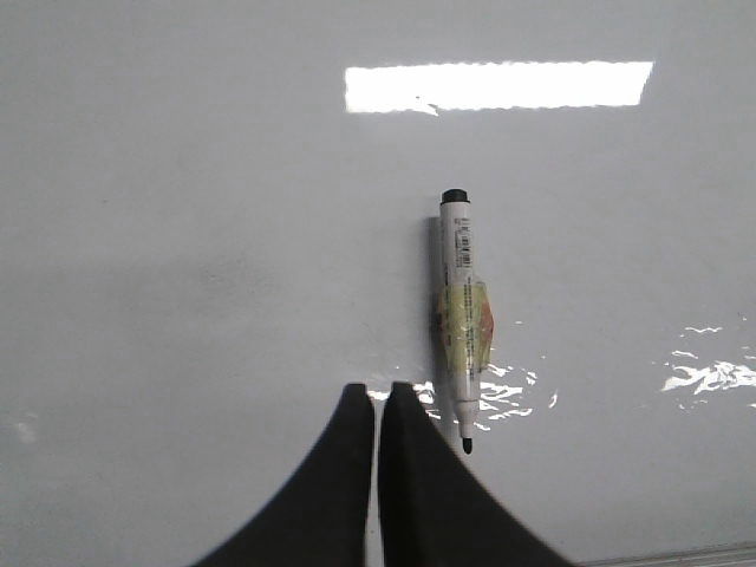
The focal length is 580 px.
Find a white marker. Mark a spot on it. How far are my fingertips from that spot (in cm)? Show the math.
Where the fingertips would meet: pixel (376, 425), depth ≈ 11.6 cm
White marker: pixel (463, 301), depth ≈ 28.6 cm
Forward = object depth − fingertip depth = 28.6 − 11.6 = 17.0 cm
Right of the fingertips ≈ 4.2 cm
Down from the fingertips ≈ -1.3 cm
Distance = √(forward² + right² + down²) = √(17.0² + 4.2² + (-1.3)²) = 17.6 cm
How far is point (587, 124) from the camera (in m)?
0.335
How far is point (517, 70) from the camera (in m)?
0.334
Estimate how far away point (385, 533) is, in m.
0.102
